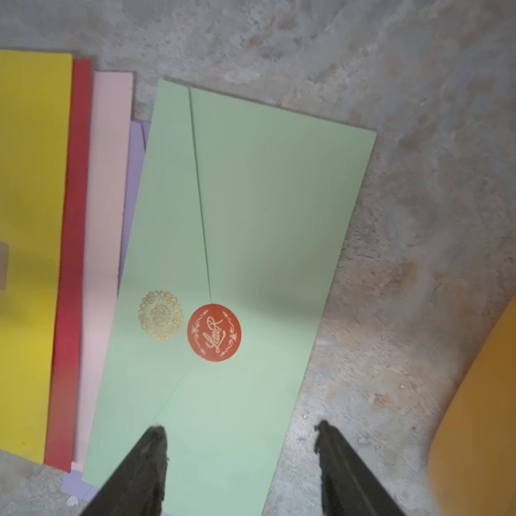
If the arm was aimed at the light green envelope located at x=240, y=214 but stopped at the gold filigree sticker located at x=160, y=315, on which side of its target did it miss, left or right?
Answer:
left
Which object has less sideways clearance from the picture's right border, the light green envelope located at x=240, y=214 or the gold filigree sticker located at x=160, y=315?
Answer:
the light green envelope
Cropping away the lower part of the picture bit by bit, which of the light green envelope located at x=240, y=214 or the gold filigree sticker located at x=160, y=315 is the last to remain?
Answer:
the light green envelope
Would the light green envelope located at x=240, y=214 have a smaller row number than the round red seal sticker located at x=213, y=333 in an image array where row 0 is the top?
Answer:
yes
